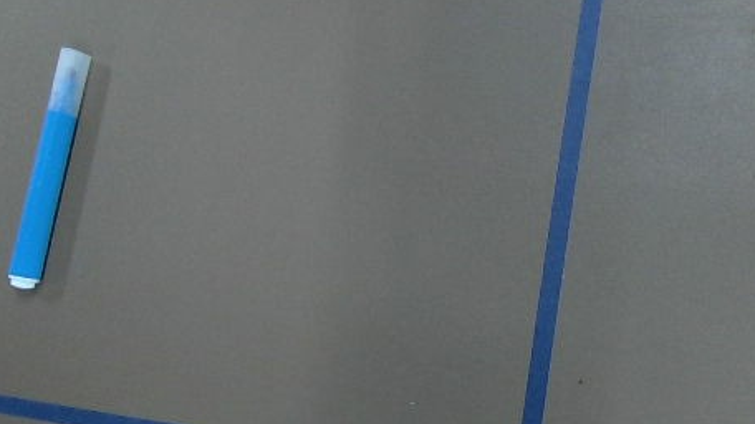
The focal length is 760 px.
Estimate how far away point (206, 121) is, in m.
0.416
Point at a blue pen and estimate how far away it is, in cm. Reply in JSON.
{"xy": [72, 67], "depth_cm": 41.9}
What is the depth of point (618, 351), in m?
0.374
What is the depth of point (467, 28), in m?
0.398
